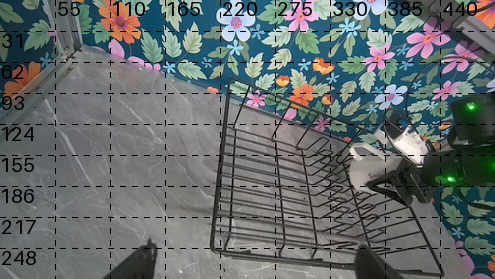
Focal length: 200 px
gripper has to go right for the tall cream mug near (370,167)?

Yes

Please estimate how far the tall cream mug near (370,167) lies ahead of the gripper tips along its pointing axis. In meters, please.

Roughly 0.303 meters.

